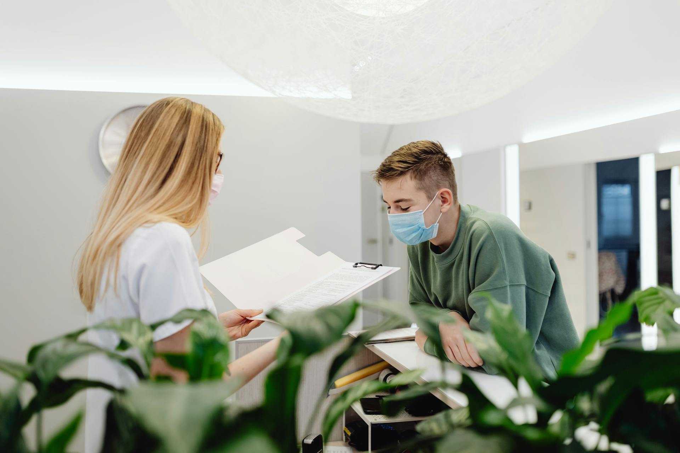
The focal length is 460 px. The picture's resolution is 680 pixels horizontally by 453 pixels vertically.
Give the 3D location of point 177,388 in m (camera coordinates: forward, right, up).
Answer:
(0.28, -0.10, -0.10)

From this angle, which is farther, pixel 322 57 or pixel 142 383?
pixel 322 57

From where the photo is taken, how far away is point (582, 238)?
7.51 feet

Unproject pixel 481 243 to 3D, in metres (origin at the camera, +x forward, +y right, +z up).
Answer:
(1.18, 0.37, -0.04)

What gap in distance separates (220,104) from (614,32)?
6.11ft

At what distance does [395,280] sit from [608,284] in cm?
241

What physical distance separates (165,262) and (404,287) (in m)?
3.69

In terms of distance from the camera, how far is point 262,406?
1.17ft

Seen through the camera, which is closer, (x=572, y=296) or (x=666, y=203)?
(x=666, y=203)

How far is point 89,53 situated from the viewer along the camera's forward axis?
7.32ft

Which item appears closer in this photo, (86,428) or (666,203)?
(86,428)

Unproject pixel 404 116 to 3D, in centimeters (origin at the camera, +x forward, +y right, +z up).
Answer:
(103, 15, 25)

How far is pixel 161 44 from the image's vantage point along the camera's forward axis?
2281 mm

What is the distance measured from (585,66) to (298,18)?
6.18 ft

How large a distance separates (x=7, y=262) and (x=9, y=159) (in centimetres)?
49

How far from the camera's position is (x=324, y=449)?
0.59 m

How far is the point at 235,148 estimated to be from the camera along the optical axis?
7.73 ft

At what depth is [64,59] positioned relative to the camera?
2.23 m

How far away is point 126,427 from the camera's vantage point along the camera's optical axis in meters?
0.34

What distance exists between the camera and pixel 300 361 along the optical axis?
0.35 m

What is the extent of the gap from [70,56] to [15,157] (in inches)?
21.8

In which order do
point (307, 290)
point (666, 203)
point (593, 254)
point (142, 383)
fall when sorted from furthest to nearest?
point (593, 254)
point (666, 203)
point (307, 290)
point (142, 383)

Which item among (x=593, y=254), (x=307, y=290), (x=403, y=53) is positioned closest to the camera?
(x=403, y=53)
